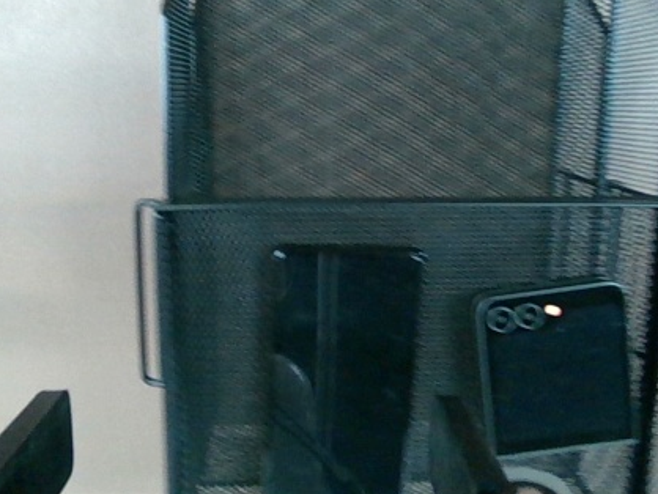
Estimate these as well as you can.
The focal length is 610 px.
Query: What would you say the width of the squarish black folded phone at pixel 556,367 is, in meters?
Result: 0.071 m or so.
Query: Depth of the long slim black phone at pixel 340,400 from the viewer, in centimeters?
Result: Close to 29.5 cm.
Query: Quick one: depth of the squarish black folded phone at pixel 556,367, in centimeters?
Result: That's 28.8 cm.
